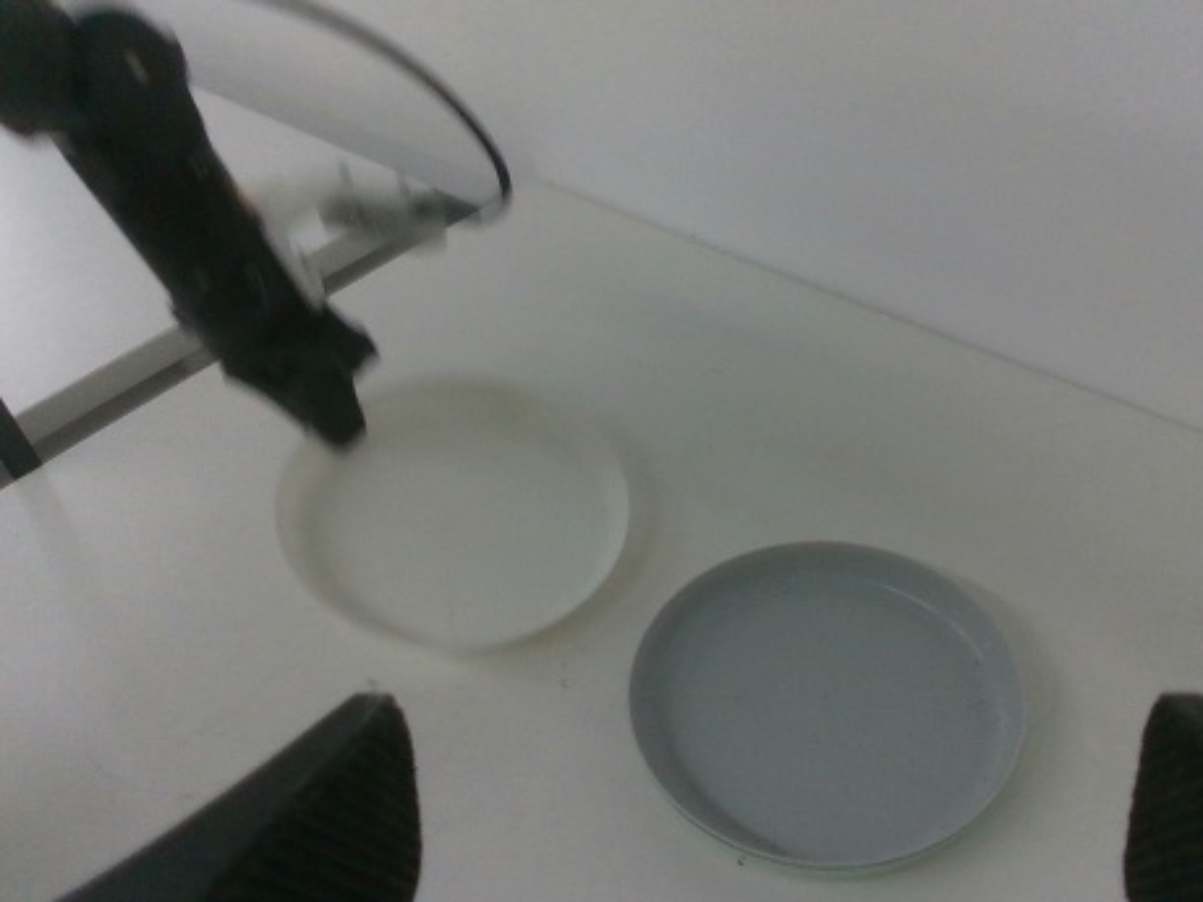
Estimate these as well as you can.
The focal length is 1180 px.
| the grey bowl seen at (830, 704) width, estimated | 184mm |
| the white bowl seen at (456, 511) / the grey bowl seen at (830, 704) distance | 245mm |
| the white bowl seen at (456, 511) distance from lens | 673mm |
